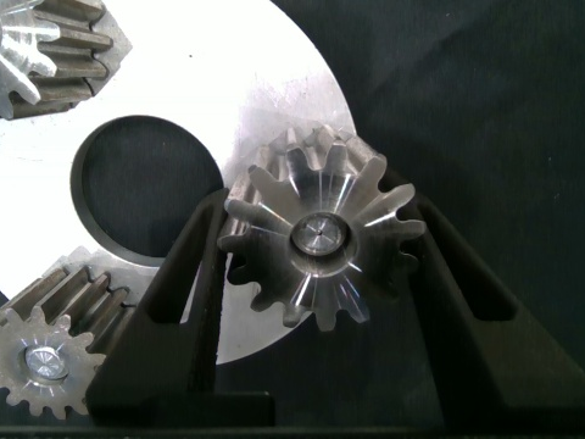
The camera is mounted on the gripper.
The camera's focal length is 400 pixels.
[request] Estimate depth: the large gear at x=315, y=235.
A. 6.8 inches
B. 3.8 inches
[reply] B.
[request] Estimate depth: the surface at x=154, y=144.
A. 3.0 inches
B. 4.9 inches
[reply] B.
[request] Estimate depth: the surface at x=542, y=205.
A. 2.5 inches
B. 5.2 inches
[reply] B.
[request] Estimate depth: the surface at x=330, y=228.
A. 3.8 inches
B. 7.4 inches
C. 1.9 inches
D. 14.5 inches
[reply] A.
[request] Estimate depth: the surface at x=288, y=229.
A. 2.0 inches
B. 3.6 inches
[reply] B.
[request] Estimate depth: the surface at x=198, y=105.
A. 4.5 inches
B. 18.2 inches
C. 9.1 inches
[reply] A.
